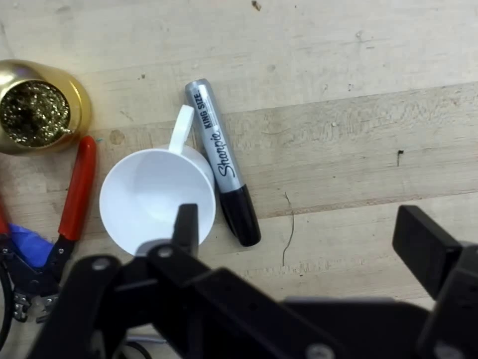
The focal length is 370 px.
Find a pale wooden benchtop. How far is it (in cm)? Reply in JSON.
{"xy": [382, 50], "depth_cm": 29.1}
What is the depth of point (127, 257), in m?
0.32
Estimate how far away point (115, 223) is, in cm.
23.8
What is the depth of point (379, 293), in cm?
32.9
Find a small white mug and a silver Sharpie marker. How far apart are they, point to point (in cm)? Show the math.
Small white mug: at (147, 184), depth ≈ 29.7 cm
Silver Sharpie marker: at (219, 149), depth ≈ 28.4 cm
Difference in the image plane ≈ 6.5 cm
Depth difference = 29.7 − 28.4 = 1.3 cm
Total distance = √(difference in the image plane² + depth difference²) = √(6.5² + 1.3²) = 6.6 cm
